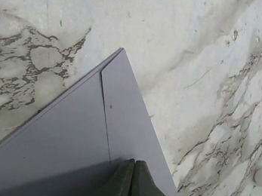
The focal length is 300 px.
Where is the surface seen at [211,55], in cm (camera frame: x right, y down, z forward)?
(5.3, -2.8, 19.6)

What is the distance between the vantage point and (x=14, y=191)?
108 mm

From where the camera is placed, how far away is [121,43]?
13.8 cm

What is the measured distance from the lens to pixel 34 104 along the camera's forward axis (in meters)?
0.111

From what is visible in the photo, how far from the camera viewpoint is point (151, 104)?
0.160 m

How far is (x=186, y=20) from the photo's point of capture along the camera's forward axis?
0.560 feet

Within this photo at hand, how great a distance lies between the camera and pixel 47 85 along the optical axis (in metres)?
0.114

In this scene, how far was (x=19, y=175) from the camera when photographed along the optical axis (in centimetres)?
10.9

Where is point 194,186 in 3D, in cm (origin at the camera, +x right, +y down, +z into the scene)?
(4.6, 6.4, 20.7)

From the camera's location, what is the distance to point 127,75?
14.3 centimetres

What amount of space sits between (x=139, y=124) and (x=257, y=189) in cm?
22.4

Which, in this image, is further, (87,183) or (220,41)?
(220,41)

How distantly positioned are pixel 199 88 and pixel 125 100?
0.220 feet

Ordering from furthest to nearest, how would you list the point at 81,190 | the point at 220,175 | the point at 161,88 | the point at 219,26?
the point at 220,175, the point at 219,26, the point at 161,88, the point at 81,190

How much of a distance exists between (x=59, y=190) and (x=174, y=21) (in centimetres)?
10.4

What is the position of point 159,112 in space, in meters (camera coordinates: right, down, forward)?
(0.016, 0.008, 0.165)

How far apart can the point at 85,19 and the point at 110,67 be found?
0.023m

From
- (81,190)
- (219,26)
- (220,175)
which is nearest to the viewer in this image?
(81,190)

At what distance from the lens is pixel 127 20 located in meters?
0.139

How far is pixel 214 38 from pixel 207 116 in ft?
0.173

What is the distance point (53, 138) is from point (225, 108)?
0.481 ft

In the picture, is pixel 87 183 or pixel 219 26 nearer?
pixel 87 183

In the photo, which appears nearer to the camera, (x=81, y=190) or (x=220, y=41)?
(x=81, y=190)
